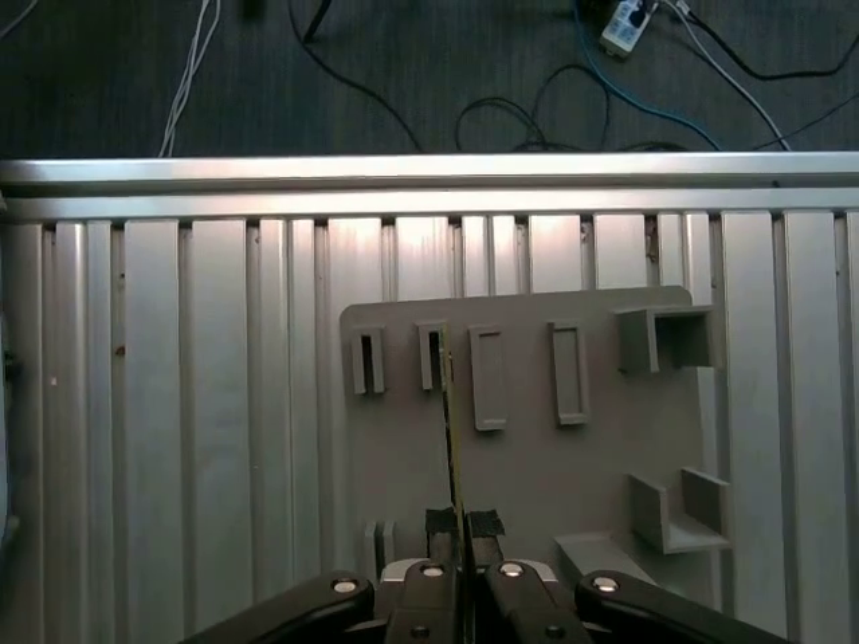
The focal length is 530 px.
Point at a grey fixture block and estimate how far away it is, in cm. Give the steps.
Location: (690, 526)
Edges: (631, 513), (726, 509)
Size in pixels = sqrt((726 - 631)^2 + (513 - 509)^2) = 95 px
True size ≈ 4.9 cm
Depth = focal length * true size / size in pixels = 530 * 4.9 / 95 = 27.3 cm
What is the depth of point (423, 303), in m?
0.31
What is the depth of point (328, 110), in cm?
116.3
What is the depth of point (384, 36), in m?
1.17
